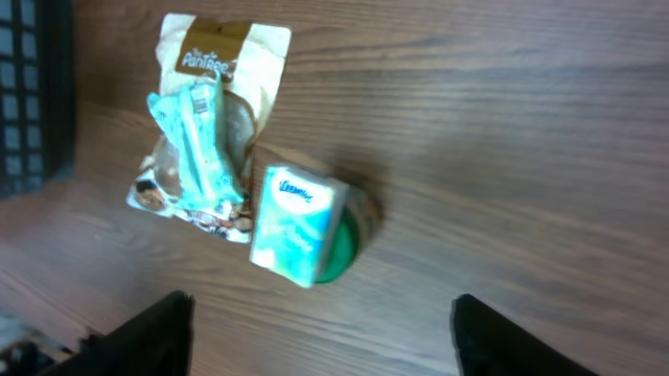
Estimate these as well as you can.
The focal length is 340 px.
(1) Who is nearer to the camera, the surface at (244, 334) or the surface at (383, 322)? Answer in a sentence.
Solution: Of the surface at (244, 334) and the surface at (383, 322), the shallower in depth is the surface at (383, 322).
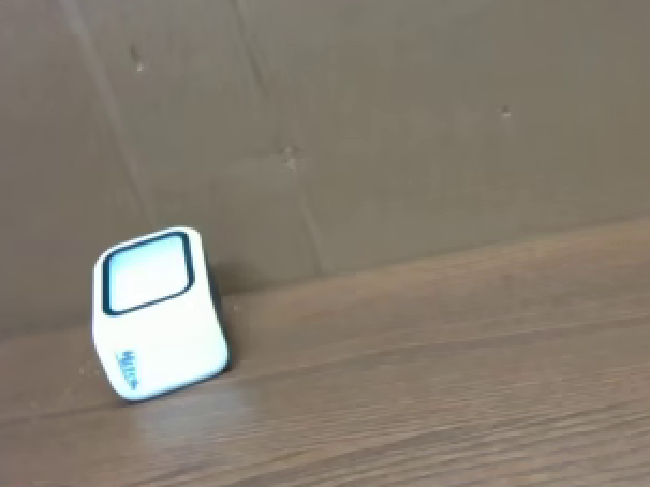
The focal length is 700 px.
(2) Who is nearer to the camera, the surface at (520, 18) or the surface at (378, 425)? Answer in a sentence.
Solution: Of the surface at (520, 18) and the surface at (378, 425), the shallower in depth is the surface at (378, 425).
